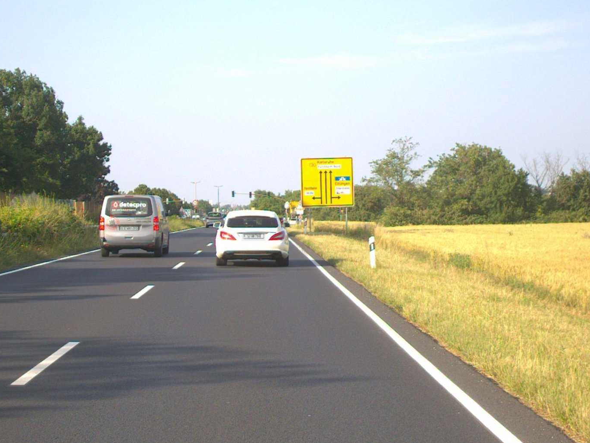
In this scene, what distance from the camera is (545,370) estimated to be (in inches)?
511

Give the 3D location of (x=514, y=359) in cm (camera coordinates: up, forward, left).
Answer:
(-131, 1424, -210)

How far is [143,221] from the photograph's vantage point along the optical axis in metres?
42.9

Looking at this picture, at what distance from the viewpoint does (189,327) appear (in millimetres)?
18782

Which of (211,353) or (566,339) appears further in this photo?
(566,339)

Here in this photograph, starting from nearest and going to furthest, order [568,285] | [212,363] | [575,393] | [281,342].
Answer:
1. [575,393]
2. [212,363]
3. [281,342]
4. [568,285]

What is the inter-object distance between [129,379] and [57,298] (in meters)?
11.5

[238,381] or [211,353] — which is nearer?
[238,381]

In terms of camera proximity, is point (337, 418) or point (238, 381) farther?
point (238, 381)

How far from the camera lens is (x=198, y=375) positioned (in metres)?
13.6

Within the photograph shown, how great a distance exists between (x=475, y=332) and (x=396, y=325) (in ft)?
7.44

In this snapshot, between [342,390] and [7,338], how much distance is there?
19.2 feet

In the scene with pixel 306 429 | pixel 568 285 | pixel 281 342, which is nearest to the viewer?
pixel 306 429

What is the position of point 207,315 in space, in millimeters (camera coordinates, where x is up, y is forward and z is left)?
(-1296, 20477, 1216)

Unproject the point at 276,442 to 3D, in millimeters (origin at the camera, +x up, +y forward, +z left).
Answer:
(-1422, 9631, 121)

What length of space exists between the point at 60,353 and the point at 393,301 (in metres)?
9.78

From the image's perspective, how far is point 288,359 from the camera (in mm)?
14951

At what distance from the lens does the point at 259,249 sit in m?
36.3

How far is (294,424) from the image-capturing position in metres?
10.5

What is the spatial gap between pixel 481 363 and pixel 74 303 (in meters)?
9.96

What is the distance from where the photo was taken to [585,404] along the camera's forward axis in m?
10.9

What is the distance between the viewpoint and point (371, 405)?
457 inches

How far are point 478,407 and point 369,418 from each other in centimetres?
98
